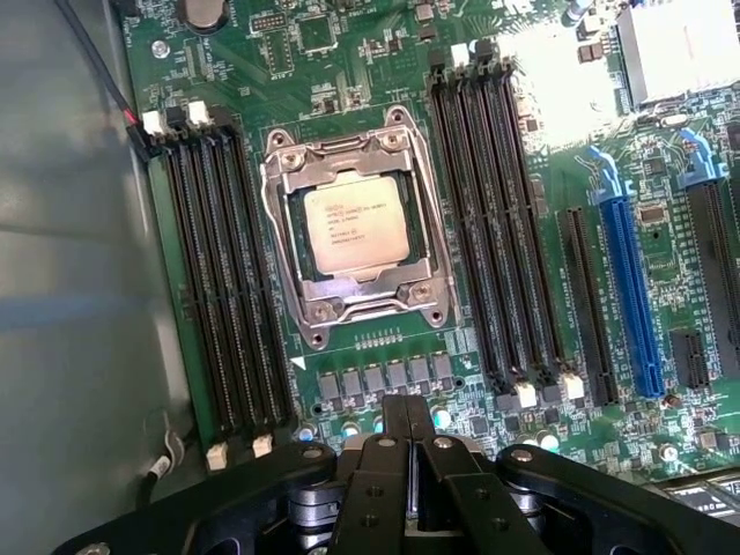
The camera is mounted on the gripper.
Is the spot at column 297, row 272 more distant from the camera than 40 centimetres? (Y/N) N
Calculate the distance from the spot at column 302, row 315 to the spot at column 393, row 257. Roughly 4.9 centimetres.
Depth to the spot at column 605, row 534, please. About 8.5 centimetres.
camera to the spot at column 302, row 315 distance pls I'd estimate 20.7 centimetres.
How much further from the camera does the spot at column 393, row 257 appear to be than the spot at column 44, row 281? Just about 6.5 centimetres.
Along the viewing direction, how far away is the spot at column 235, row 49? Around 21.1 centimetres.
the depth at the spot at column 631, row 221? Close to 19.9 centimetres.
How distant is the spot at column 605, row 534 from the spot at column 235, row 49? 22.8 centimetres or so.
